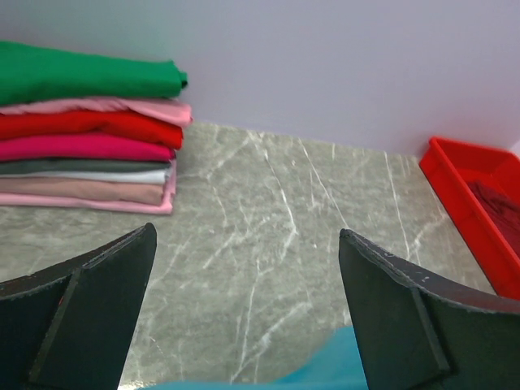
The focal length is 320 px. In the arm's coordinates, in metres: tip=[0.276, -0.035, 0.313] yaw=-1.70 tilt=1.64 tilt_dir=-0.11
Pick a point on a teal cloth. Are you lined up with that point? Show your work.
Teal cloth: at (335, 369)
Where the gripper would land if lowered straight down: (177, 386)
Offset right in the picture: about 0.199 m
Offset up in the picture: about 0.034 m
Picture right, in the arm's axes = (cos(yaw), sin(yaw)) = (cos(-1.70), sin(-1.70)) = (-0.129, -0.992)
Picture up, in the arm's axes = (-sin(yaw), cos(yaw)) = (0.992, -0.129)
Move = offset right * picture right + offset up * picture up = 0.199 * (-0.129, -0.992) + 0.034 * (0.992, -0.129) = (0.008, -0.202) m
Target = tip + move = (0.276, -0.035) + (0.008, -0.202) = (0.284, -0.237) m
Length of the move = sqrt(0.008^2 + (-0.202)^2) = 0.202 m
Lined up (within 0.02 m)? 0.202 >= 0.02, so no
